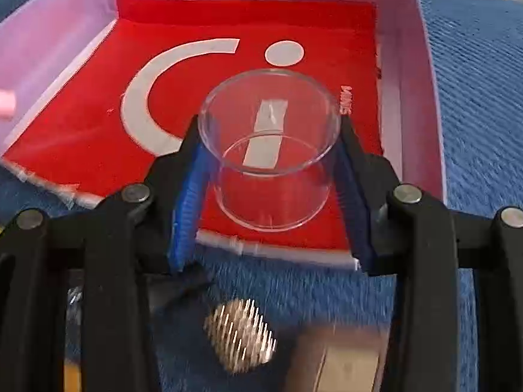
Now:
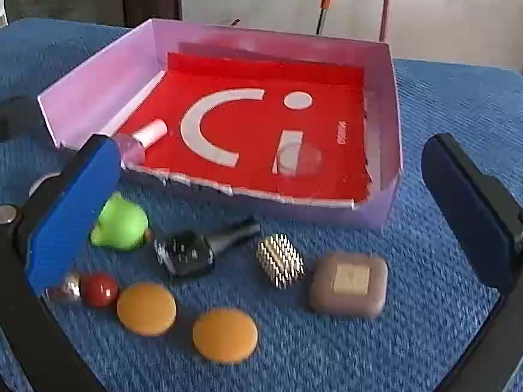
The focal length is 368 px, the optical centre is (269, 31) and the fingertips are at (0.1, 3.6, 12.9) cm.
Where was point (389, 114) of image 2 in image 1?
[416, 73]
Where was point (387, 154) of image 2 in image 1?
[413, 134]
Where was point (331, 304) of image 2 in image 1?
out of view
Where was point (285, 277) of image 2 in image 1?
[246, 364]
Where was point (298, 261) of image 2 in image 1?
[266, 341]
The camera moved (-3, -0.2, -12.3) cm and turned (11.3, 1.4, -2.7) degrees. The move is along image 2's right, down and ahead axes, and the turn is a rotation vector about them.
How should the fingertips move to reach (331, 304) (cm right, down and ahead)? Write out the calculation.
Match in image 1: out of view, so can't triangulate
Depth by eye ≈ 17.7 cm
Right of the camera ≈ 3.8 cm
Down from the camera ≈ 16.8 cm
Offset = (right, down, depth) - fingertips = (3.8, 16.8, 17.7) - (0.1, 3.6, 12.9) = (3.7, 13.2, 4.8) cm
Between the fingers? no
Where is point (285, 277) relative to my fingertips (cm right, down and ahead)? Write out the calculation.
Match in image 1: (246, 364)
Lens distortion: too large to triangulate
Depth by eye ≈ 20.0 cm
Right of the camera ≈ 1.1 cm
Down from the camera ≈ 16.0 cm
Offset = (right, down, depth) - fingertips = (1.1, 16.0, 20.0) - (0.1, 3.6, 12.9) = (1.0, 12.4, 7.1) cm
Between the fingers? no
